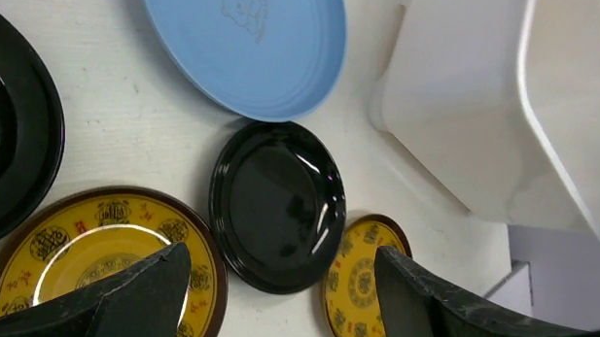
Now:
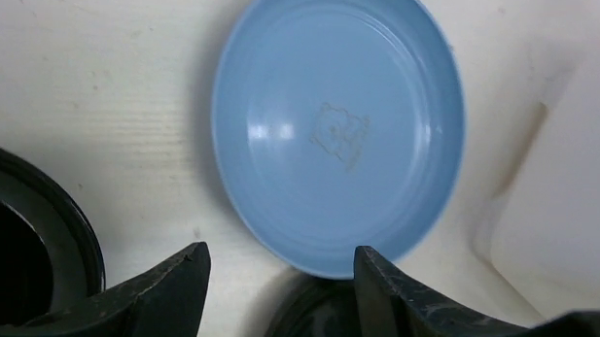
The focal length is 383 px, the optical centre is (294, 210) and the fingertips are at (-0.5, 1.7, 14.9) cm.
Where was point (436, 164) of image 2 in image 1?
[327, 42]
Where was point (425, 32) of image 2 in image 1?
out of view
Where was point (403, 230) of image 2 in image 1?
[309, 93]
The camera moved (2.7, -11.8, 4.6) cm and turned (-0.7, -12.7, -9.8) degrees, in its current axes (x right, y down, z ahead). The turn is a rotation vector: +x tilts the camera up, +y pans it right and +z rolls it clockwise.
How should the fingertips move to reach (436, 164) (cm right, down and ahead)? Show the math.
Match in image 1: (327, 42)
Lens distortion: small
Corrected for the turn = (327, 42) rotated by (0.7, 12.7, 9.8) degrees = (447, 43)
Shift in y = 43 - 164 = -121 px
Pixels from centre = 43 - 210 = -167 px
Depth = (focal length × move down - pixels from centre × move ahead) / shift = (383 × (-11.8) - (-167) × 4.6) / (-121) = (-4519.4 - (-768.2)) / (-121) = -3751.2 / (-121) = 31.0 cm
Right of the camera = (x - centre x) × depth / focal length = (436 - 294) × 31.0 / 383 = 11.5 cm
Down from the camera = (y - centre y) × depth / focal length = (164 - 210) × 31.0 / 383 = -3.7 cm
From the fingertips = (right, down, depth) - fingertips = (11.5, -3.7, 31.0) - (-0.5, 1.7, 14.9) = (12.0, -5.4, 16.1) cm
Between the fingers? no
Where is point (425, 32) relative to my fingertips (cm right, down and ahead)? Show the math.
Match in image 1: out of view, so can't triangulate
Estimated depth ≈ 27.7 cm
Right of the camera ≈ 9.6 cm
Down from the camera ≈ -13.0 cm
From the fingertips = (right, down, depth) - fingertips = (9.6, -13.0, 27.7) - (-0.5, 1.7, 14.9) = (10.1, -14.7, 12.8) cm
Between the fingers? no
